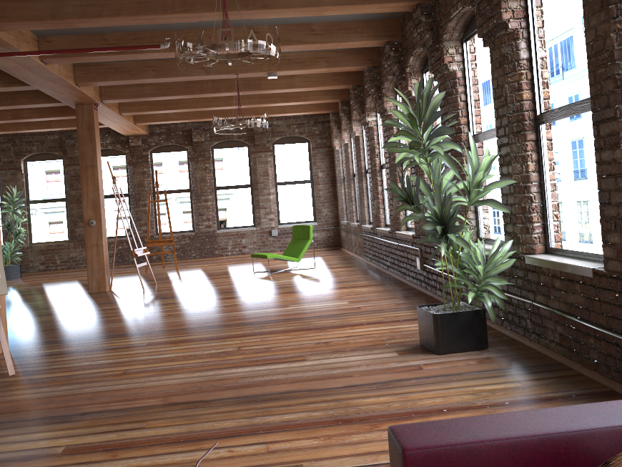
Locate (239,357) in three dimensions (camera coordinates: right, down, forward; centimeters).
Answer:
(-58, 100, 523)

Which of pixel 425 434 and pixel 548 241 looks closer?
pixel 425 434

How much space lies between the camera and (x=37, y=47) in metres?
7.28

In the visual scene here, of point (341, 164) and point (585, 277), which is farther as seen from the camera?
point (341, 164)

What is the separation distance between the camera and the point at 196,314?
7508 millimetres

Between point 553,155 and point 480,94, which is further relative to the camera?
point 480,94

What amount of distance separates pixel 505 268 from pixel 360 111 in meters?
6.37

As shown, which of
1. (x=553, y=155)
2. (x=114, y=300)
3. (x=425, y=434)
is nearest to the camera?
(x=425, y=434)

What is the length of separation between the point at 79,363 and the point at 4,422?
1433 mm

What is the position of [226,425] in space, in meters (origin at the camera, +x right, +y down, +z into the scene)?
(-0.47, 1.07, 3.64)

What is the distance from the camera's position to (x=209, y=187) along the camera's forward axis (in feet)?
50.1

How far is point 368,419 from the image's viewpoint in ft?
11.7

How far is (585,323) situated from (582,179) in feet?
3.12

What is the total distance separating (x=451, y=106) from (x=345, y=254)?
311 inches

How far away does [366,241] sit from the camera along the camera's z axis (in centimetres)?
1175

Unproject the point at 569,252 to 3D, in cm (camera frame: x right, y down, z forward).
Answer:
(181, 13, 445)

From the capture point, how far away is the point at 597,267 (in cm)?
384

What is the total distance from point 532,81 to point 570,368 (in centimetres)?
210

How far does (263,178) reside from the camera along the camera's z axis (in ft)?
50.4

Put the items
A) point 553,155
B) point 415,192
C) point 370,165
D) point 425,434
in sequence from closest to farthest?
point 425,434 → point 553,155 → point 415,192 → point 370,165

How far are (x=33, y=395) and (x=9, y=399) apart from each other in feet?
0.52

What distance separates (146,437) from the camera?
3554 mm

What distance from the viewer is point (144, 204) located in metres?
15.1
